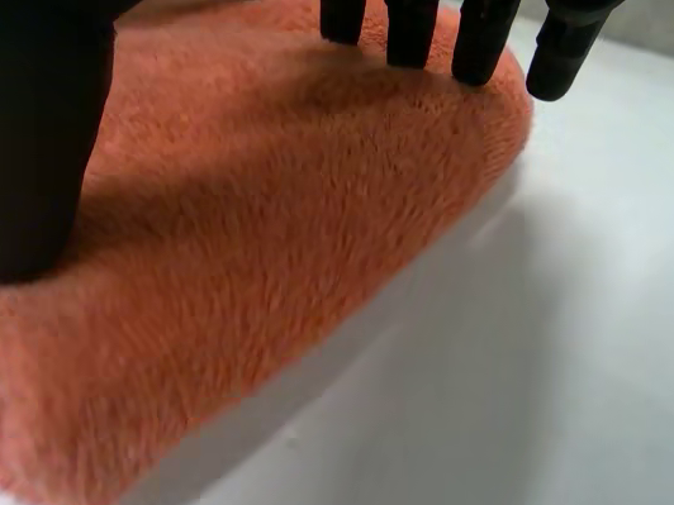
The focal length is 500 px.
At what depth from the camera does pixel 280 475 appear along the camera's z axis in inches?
5.09

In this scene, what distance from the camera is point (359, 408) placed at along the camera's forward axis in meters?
0.143

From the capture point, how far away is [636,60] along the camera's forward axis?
1.597 feet

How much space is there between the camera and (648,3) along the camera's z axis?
542 millimetres

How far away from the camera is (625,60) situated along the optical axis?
479 millimetres
